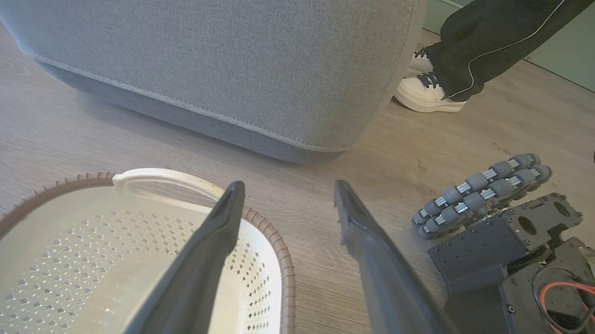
### Find the real distance, not the image one, between point (369,177) and point (501,285). Report lengths in centimeters.
roughly 28.0 centimeters

### does point (505,98) exceed 50 centimeters in distance from the camera
Write 1 for yes and 0 for no.
1

### Work out whether point (528,123) or point (501,285) is the more distant one.
point (528,123)

### Give the depth of point (412,111) relative to the camera. Report lengths in centimeters.
roughly 72.7 centimeters

### Okay, point (57,95) versus point (498,22): which one's closer to the camera?
point (57,95)

### Compute the depth of point (369,177) in camera coordinates. Report lengths in centimeters.
roughly 49.7 centimeters

